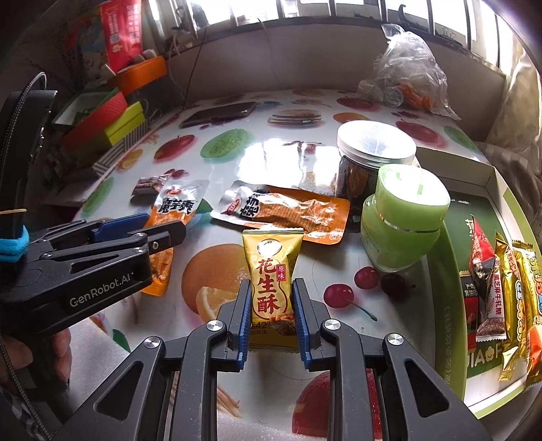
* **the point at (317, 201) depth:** 7.1 inches.
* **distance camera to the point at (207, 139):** 12.5 inches.
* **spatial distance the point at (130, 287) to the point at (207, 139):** 11.9 inches.
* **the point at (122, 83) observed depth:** 14.1 inches.
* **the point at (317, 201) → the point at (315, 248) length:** 1.8 inches.
